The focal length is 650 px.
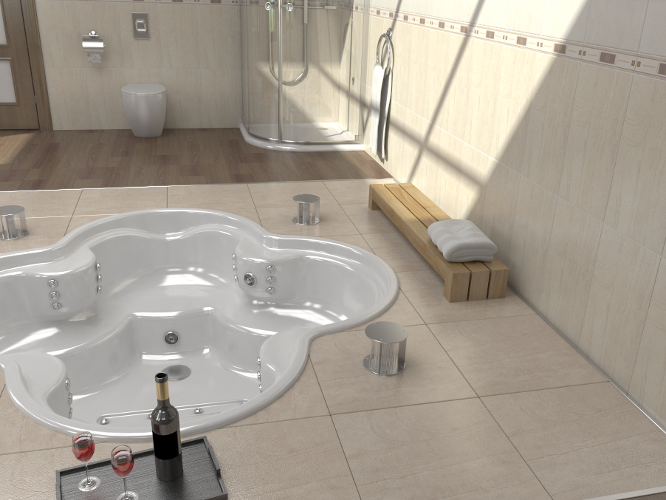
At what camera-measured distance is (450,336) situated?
2.50 metres

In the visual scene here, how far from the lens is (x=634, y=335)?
2.13 metres

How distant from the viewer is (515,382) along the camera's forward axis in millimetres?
2219

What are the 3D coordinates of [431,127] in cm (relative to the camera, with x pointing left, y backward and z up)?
(-57, -378, 71)

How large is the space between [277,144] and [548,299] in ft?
9.85

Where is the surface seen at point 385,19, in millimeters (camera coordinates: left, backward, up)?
(-357, -4503, 1577)

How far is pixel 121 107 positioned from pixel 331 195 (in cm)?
244

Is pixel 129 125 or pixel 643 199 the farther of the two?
pixel 129 125

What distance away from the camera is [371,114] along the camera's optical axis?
4965 mm

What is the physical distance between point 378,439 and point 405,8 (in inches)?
118

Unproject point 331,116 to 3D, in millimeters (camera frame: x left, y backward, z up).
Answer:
(13, -5080, 1032)

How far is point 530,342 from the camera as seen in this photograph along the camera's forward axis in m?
2.48

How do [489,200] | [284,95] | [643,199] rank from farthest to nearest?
[284,95], [489,200], [643,199]

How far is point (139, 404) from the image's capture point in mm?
3110

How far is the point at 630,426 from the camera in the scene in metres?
2.01

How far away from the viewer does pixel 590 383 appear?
2.23 m

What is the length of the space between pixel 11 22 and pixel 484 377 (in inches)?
186

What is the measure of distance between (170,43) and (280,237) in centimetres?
285

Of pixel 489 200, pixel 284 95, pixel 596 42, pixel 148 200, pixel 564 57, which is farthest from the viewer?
pixel 284 95

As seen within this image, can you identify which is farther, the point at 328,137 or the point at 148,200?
the point at 328,137

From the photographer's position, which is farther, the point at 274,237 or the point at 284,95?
the point at 284,95

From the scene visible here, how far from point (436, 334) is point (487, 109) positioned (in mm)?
1177

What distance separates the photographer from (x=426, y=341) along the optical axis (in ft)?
8.07
